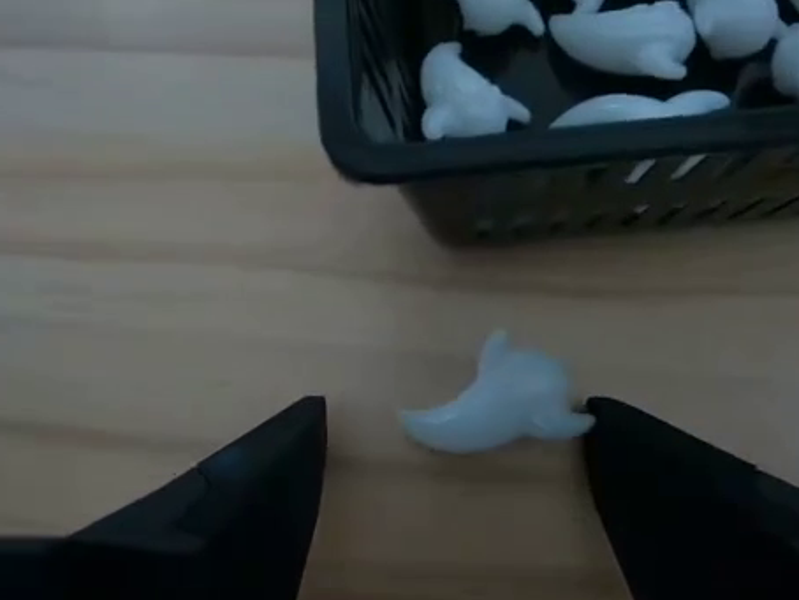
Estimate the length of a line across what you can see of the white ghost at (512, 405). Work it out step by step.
True size ≈ 2.6 cm
Edges: (458, 453), (560, 364)
Apparent size = √((560 − 458)² + (453 − 364)²) = 135 px
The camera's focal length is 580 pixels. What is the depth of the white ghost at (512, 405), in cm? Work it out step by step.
Distance from the camera = focal length × true size ÷ apparent size = 580 × 2.6 ÷ 135 = 11.2 cm
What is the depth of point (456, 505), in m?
0.11
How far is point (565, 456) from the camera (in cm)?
10.8
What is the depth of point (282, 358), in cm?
11.9
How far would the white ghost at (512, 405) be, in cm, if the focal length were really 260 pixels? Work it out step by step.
Distance from the camera = focal length × true size ÷ apparent size = 260 × 2.6 ÷ 135 = 5.0 cm
